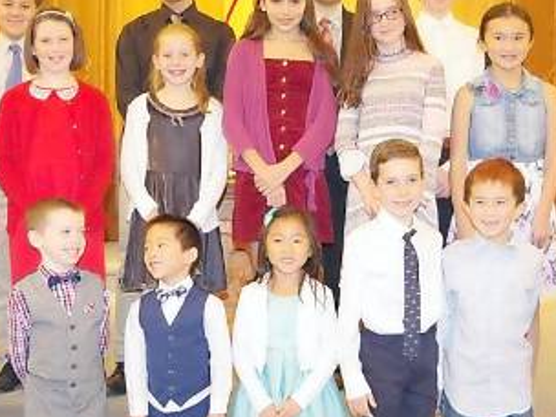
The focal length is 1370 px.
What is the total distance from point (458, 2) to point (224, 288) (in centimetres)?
649

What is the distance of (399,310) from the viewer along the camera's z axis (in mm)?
3684

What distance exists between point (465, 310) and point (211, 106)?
41.7 inches

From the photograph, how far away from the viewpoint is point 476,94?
418 cm

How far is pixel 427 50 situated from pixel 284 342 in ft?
4.23

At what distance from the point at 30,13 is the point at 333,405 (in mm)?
1879

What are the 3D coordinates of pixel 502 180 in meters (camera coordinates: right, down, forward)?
(0.59, -0.07, 3.66)

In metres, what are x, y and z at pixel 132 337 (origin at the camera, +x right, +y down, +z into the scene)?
(-0.39, 0.35, 3.71)

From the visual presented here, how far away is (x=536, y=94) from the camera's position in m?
4.20

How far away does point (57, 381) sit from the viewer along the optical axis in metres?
3.64

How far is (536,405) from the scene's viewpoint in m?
4.69

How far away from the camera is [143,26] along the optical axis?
4778 millimetres

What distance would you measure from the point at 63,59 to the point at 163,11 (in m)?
0.76

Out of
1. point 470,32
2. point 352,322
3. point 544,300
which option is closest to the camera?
point 352,322

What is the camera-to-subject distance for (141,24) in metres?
4.79

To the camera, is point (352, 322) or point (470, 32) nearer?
point (352, 322)

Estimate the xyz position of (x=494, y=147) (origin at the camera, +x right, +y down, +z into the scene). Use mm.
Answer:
(652, -184, 4173)

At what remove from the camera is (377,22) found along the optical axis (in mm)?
4107

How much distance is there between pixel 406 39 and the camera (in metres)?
4.16

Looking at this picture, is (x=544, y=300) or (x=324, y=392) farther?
(x=544, y=300)

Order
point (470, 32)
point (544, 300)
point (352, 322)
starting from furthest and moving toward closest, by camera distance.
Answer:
1. point (544, 300)
2. point (470, 32)
3. point (352, 322)

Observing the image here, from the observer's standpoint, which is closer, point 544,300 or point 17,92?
point 17,92

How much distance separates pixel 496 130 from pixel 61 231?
54.7 inches
